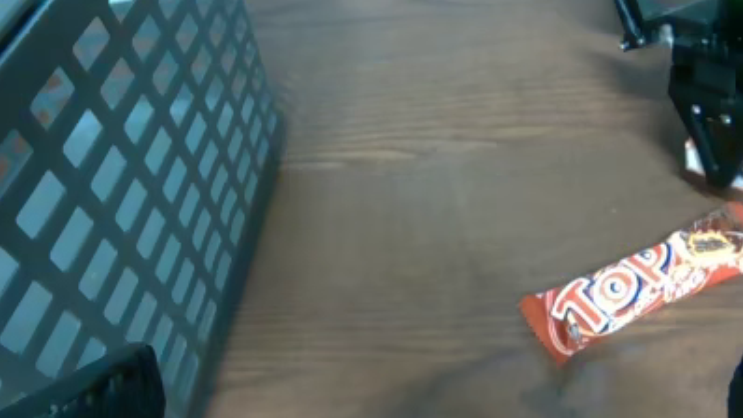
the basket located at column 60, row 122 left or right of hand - left
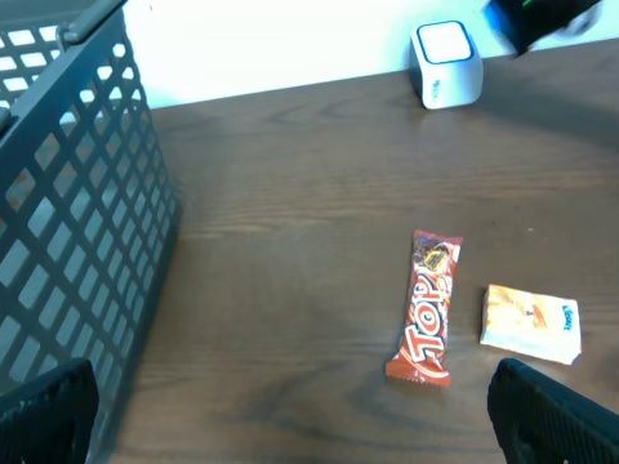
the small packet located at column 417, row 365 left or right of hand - right
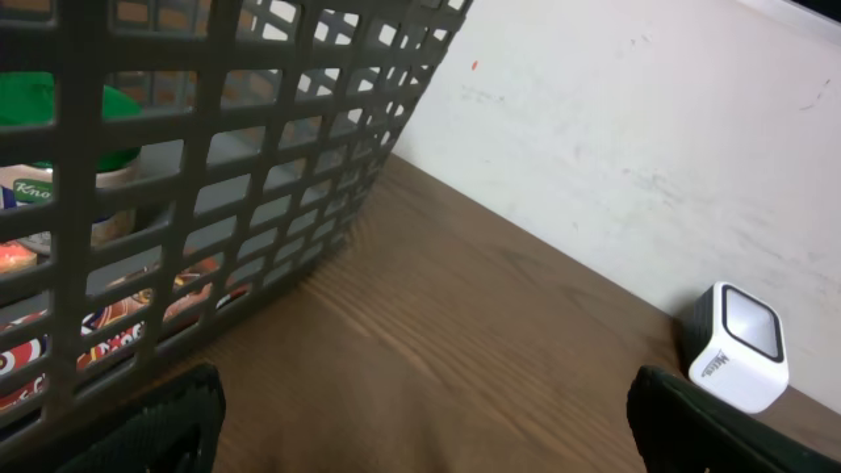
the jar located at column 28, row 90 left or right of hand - left
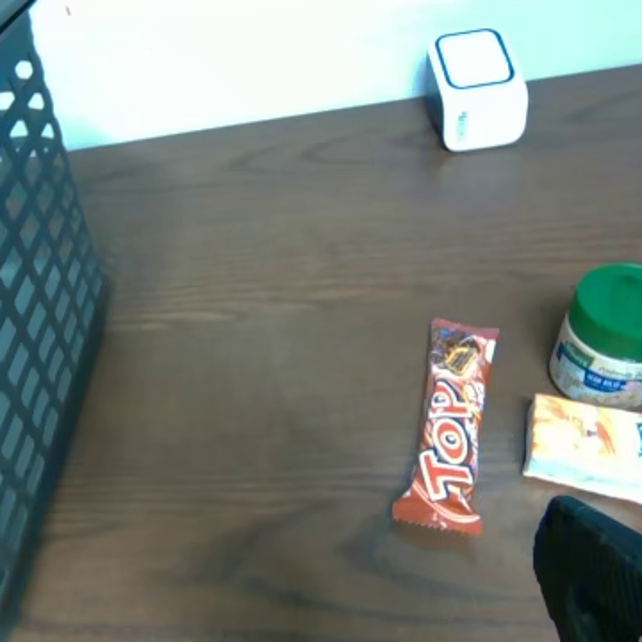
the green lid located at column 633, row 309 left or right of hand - right
